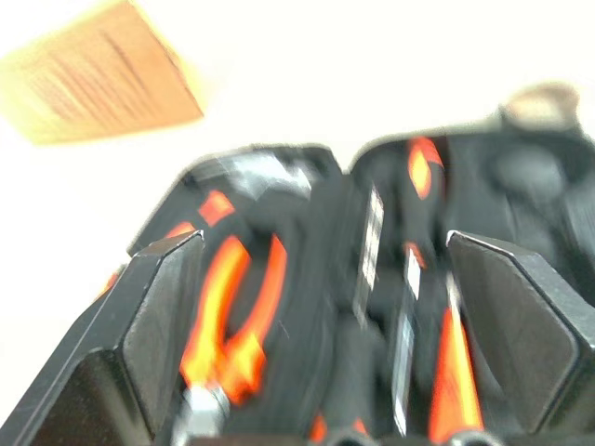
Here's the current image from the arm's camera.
estimated depth of the spot at (x=210, y=319):
7.7 inches
farther from lens, the spot at (x=153, y=282) or the spot at (x=522, y=115):
The spot at (x=522, y=115)
closer: the spot at (x=327, y=194) or the spot at (x=492, y=264):
The spot at (x=492, y=264)
